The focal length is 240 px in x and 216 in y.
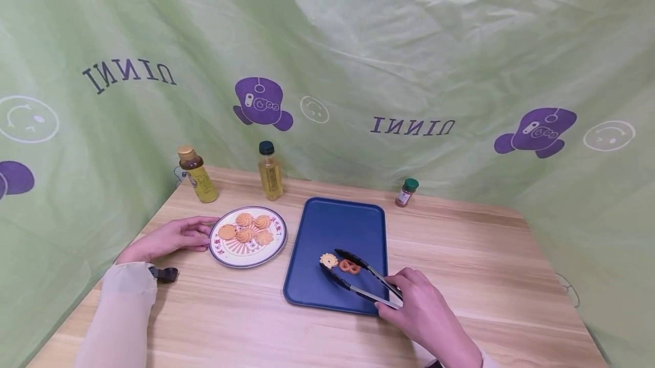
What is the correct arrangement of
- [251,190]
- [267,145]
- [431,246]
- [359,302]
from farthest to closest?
[251,190] → [431,246] → [267,145] → [359,302]

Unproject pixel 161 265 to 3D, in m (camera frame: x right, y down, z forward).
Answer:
(-0.361, 0.196, 0.516)

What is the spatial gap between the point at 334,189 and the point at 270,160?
232 mm

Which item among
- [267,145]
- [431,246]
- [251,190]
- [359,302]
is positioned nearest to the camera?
[359,302]

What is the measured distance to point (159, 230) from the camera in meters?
0.49

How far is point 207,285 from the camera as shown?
0.49m

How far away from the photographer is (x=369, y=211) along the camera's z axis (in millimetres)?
660

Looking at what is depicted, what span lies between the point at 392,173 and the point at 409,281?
34.3 centimetres

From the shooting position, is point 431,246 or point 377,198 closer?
point 431,246

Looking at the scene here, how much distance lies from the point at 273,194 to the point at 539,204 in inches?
28.20

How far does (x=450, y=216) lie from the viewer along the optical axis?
0.68 meters

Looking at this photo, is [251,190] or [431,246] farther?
[251,190]

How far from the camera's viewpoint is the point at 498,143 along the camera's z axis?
0.57 meters

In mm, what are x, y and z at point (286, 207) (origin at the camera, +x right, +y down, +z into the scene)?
(-115, 71, 643)

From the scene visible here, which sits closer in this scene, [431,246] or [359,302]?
[359,302]

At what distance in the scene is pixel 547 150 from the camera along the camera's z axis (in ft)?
1.82

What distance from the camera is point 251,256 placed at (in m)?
0.54

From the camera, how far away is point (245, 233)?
0.58m

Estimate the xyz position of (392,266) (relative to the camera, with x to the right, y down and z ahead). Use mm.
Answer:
(146, 208, 546)

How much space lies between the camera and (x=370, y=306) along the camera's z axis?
484mm

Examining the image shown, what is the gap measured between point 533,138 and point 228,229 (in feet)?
2.46

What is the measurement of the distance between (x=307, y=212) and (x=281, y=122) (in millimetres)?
263

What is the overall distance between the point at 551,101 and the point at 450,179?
27.7 centimetres
